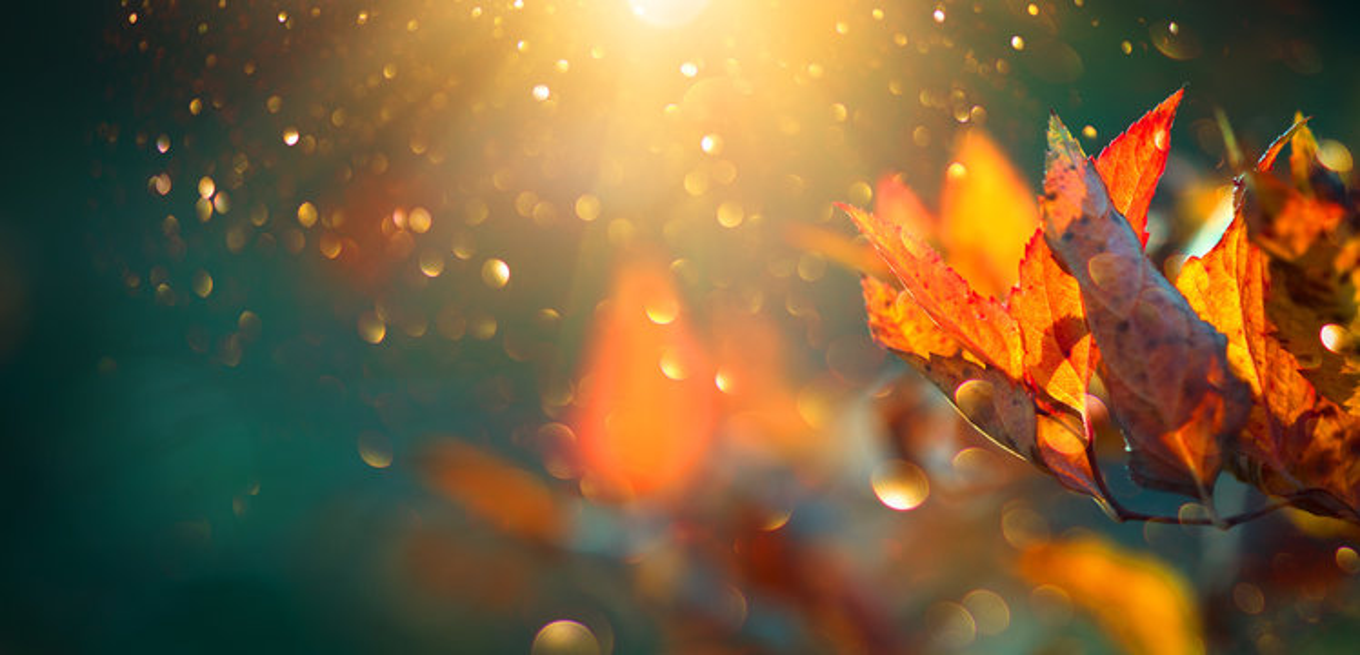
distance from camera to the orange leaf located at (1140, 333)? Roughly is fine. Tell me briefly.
That's 18cm.
